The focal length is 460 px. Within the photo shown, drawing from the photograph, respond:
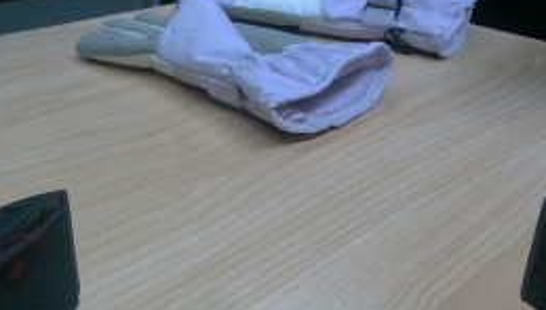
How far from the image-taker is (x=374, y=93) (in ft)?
1.004

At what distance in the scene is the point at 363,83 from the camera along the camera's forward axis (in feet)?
0.993

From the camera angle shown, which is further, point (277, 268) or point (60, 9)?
point (60, 9)

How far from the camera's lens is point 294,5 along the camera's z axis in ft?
1.433

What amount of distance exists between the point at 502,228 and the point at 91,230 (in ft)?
0.604

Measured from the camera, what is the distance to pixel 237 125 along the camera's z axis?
28.8 cm

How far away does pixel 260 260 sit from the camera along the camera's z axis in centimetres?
18.6

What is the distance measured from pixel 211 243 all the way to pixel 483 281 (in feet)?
0.363

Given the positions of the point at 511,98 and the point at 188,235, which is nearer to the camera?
the point at 188,235

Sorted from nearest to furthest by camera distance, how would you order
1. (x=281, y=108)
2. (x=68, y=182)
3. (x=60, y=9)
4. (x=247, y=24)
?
(x=68, y=182)
(x=281, y=108)
(x=247, y=24)
(x=60, y=9)

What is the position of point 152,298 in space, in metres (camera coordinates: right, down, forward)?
(-0.045, 0.054, 0.166)

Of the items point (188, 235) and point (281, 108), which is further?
point (281, 108)

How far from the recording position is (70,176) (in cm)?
23.6

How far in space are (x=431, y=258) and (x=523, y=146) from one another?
0.125 metres

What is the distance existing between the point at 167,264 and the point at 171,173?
0.224ft

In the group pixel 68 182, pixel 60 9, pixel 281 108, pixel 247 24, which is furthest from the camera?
pixel 60 9

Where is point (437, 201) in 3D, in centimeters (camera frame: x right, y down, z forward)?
(8.0, 2.3, 22.4)

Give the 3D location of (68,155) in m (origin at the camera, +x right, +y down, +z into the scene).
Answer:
(-0.115, 0.000, 0.254)

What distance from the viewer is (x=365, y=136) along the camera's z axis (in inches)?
11.03

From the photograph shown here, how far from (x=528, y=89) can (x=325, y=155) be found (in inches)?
7.19

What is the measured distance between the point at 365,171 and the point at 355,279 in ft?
0.266

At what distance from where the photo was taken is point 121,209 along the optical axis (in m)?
0.212

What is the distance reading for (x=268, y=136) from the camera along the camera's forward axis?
0.278 metres
